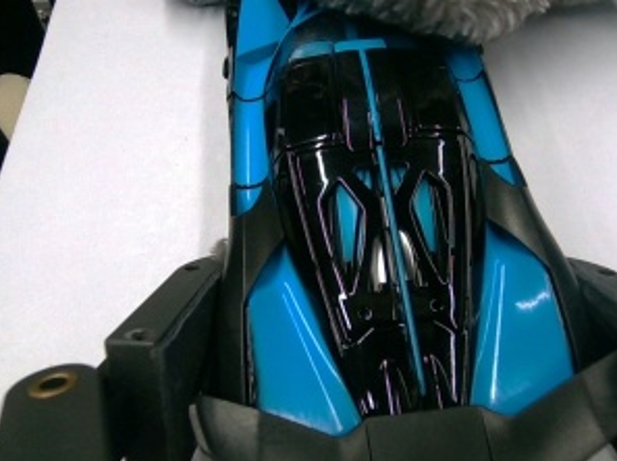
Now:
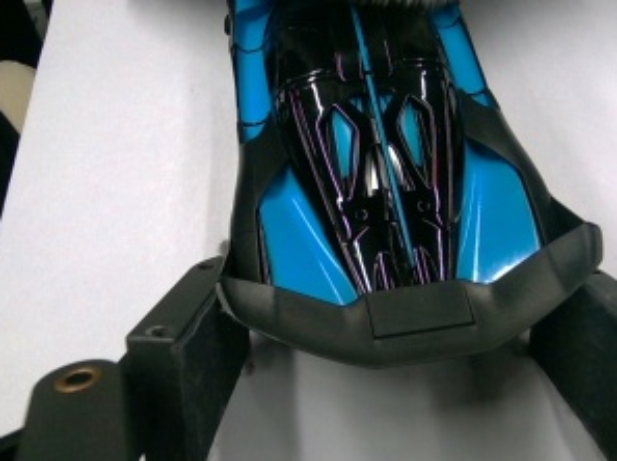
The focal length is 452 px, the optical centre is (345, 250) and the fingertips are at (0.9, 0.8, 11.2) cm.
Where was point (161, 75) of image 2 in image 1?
[154, 118]
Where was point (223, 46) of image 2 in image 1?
[220, 91]
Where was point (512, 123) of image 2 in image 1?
[541, 206]
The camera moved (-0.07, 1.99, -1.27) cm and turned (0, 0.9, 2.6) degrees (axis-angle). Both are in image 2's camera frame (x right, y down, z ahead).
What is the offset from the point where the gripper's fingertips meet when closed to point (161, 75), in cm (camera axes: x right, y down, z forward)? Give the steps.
In image 1: (154, 118)
Lens distortion: small
With the camera's turn undone = (154, 118) rotated by (0, -0.9, -2.6) degrees = (140, 126)
Shift in y = 126 - 75 = 51 px
Pixels from centre = 126 - 250 = -124 px
Depth = (focal length * move down - pixels from centre * move ahead) / shift = (452 * 1.99 - (-124) * (-1.27)) / 51 = (899.48 - 157.48) / 51 = 742 / 51 = 14.5 cm
Right of the camera = (x - centre x) * depth / focal length = (161 - 345) * 14.5 / 452 = -5.9 cm
Down from the camera = (y - centre y) * depth / focal length = (75 - 250) * 14.5 / 452 = -5.6 cm
Offset = (right, down, depth) - fingertips = (-5.9, -5.6, 14.5) - (0.9, 0.8, 11.2) = (-6.8, -6.4, 3.3) cm
If I closed now, would that point be between the fingertips? no
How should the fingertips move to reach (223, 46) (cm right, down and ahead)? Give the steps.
In image 1: (220, 91)
Lens distortion: small
With the camera's turn undone = (220, 91) rotated by (0, -0.9, -2.6) degrees = (205, 96)
Shift in y = 96 - 46 = 50 px
Pixels from centre = 96 - 250 = -154 px
Depth = (focal length * move down - pixels from centre * move ahead) / shift = (452 * 1.99 - (-154) * (-1.27)) / 50 = (899.48 - 195.58) / 50 = 703.9 / 50 = 14.1 cm
Right of the camera = (x - centre x) * depth / focal length = (223 - 345) * 14.1 / 452 = -3.8 cm
Down from the camera = (y - centre y) * depth / focal length = (46 - 250) * 14.1 / 452 = -6.4 cm
Offset = (right, down, depth) - fingertips = (-3.8, -6.4, 14.1) - (0.9, 0.8, 11.2) = (-4.7, -7.2, 2.9) cm
If I closed now, would that point be between the fingertips? no
